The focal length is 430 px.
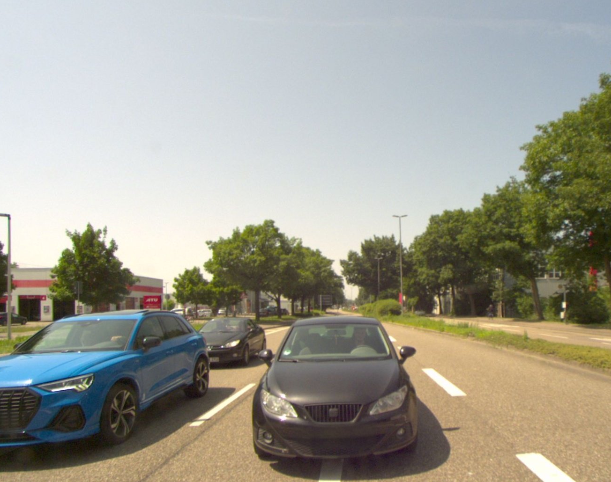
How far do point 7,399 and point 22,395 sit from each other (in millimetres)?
850

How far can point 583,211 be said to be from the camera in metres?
23.8

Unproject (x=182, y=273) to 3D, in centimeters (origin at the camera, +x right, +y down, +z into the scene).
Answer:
(-1620, 478, 6053)

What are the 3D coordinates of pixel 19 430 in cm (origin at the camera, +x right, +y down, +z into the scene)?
(-273, 185, 428)

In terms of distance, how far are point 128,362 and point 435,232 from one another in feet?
194

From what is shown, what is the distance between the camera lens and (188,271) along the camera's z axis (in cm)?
6036

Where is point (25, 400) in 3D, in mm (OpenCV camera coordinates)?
(-2754, 1619, 4454)

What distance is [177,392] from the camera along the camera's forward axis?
22.2 feet

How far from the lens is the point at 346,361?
5.62 m

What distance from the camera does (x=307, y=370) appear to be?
4800 millimetres

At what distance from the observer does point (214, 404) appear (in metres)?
7.60

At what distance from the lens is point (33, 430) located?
4.33 meters

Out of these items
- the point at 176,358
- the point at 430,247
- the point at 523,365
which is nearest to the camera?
the point at 176,358

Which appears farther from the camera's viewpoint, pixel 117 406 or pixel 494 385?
pixel 494 385

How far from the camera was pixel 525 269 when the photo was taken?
38.9 metres

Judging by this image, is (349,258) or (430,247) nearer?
(430,247)

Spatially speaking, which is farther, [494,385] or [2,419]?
[494,385]

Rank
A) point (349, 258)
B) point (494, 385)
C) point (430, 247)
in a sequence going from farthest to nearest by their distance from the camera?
point (349, 258), point (430, 247), point (494, 385)

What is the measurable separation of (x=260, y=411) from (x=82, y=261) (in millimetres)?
37184

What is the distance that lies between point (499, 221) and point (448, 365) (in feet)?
107

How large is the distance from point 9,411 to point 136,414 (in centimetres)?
141

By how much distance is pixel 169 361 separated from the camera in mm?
6559

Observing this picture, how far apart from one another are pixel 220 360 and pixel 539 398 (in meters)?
7.95
